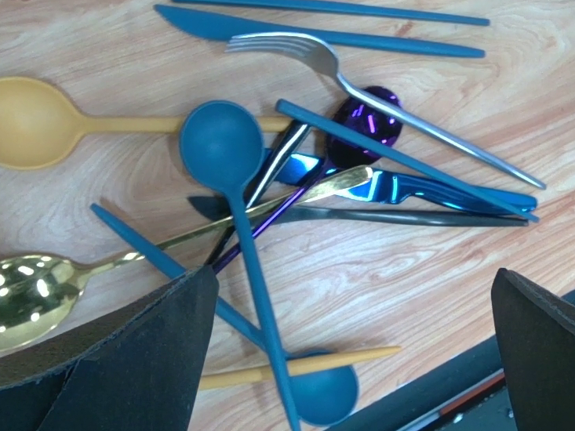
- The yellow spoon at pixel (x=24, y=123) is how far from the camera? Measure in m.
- Around 0.244 metres
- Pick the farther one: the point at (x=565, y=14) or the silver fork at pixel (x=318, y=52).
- The point at (x=565, y=14)
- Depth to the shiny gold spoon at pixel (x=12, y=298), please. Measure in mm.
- Around 235 millimetres
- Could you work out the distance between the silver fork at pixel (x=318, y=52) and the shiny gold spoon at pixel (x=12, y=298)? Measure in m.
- Around 0.184 metres
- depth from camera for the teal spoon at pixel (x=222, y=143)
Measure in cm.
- Around 26.0 centimetres
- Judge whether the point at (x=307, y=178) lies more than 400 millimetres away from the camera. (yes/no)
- No
